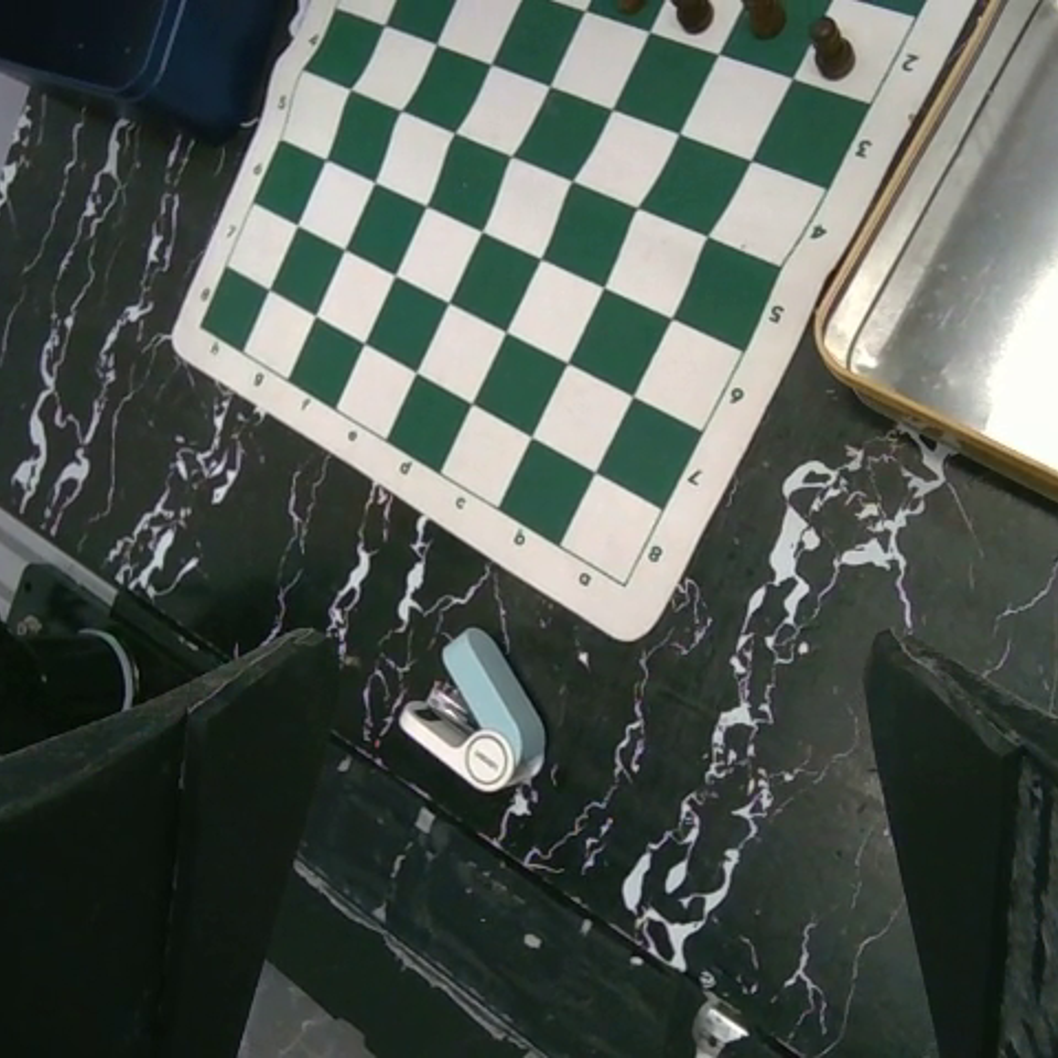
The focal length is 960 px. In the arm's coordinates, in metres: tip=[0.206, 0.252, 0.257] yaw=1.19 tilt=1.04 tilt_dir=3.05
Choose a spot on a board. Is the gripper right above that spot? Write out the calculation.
Board: pixel (556, 186)
Going straight down, the gripper lands at: (890, 640)
Gap right in the image ≈ -0.141 m
Gap up in the image ≈ 0.207 m
Image right, in the arm's axes = (cos(yaw), sin(yaw)) = (cos(1.19), sin(1.19)) = (0.372, 0.928)
Image up, in the arm's axes = (-sin(yaw), cos(yaw)) = (-0.928, 0.372)
Move = gap right × image right + gap up × image up = -0.141 × (0.372, 0.928) + 0.207 × (-0.928, 0.372) = (-0.245, -0.054) m
New position = tip + move = (0.206, 0.252) + (-0.245, -0.054) = (-0.039, 0.198) m
Length of the move = √((-0.245)² + (-0.054)²) = 0.251 m
Lined up (within 0.02 m)? 0.251 ≥ 0.02, so no
